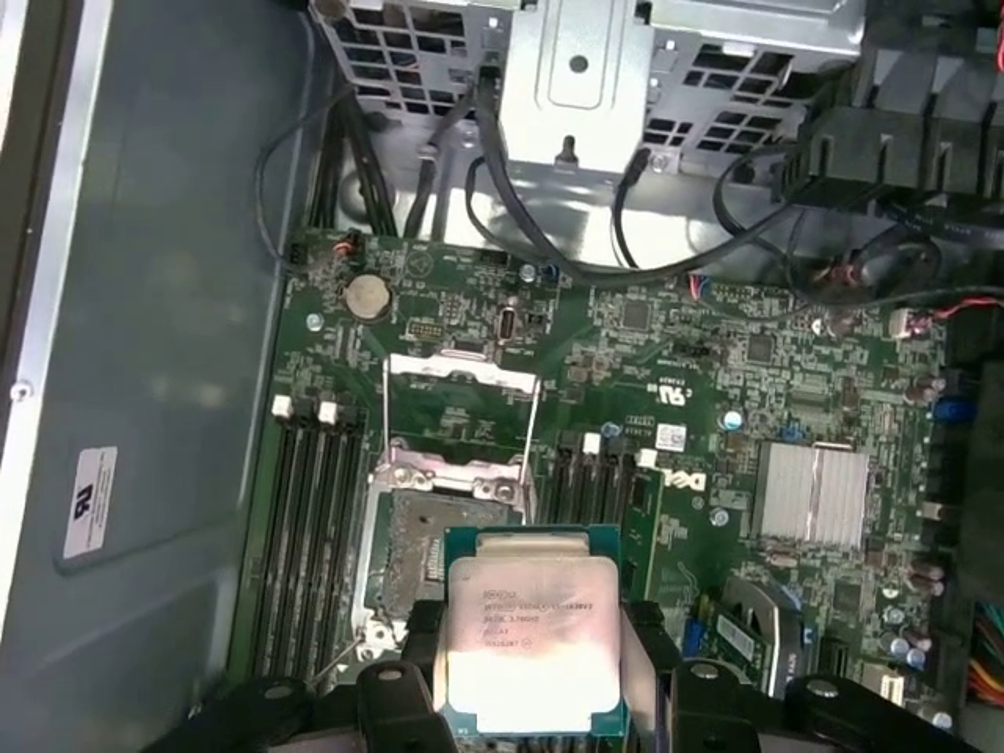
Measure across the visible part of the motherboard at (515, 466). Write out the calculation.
True span ≈ 30.3 cm
Opposite edges: (257, 455), (923, 484)
Span in the image = sqrt((923 - 257)^2 + (484 - 455)^2) = 667 px
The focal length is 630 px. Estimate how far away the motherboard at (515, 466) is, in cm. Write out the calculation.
Depth = focal length * true span / span in the image = 630 * 30.3 / 667 = 28.6 cm
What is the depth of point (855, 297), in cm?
27.9
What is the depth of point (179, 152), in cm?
18.8
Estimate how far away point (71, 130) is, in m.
0.140
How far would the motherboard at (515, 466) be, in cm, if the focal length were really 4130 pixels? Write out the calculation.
Depth = focal length * true span / span in the image = 4130 * 30.3 / 667 = 187.6 cm
